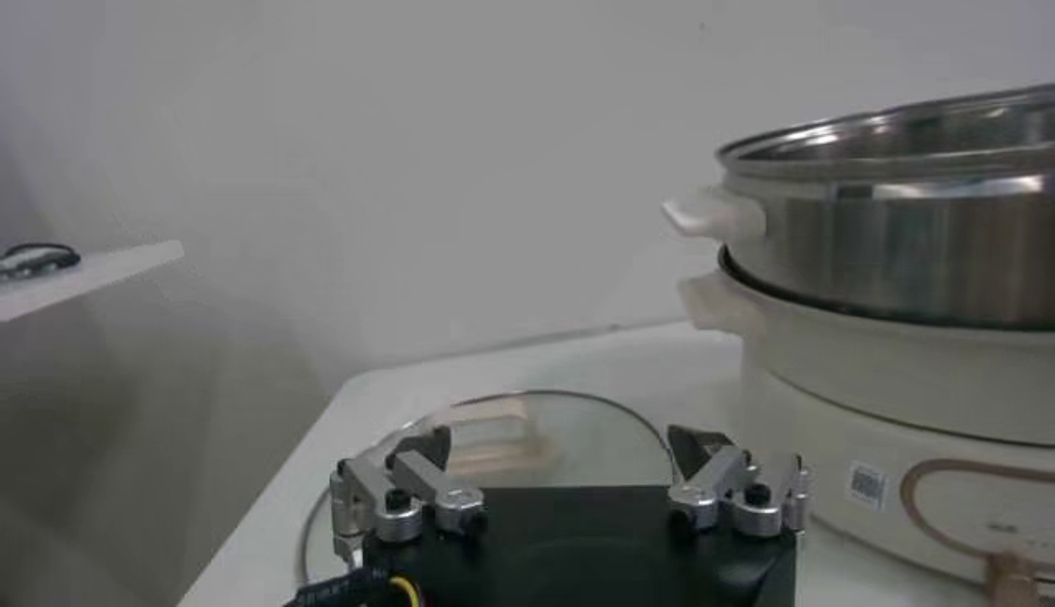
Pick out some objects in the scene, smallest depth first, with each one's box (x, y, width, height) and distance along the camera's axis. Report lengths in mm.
- stainless steel steamer pot: [664, 86, 391, 246]; 218 mm
- white electric cooker: [663, 84, 392, 521]; 241 mm

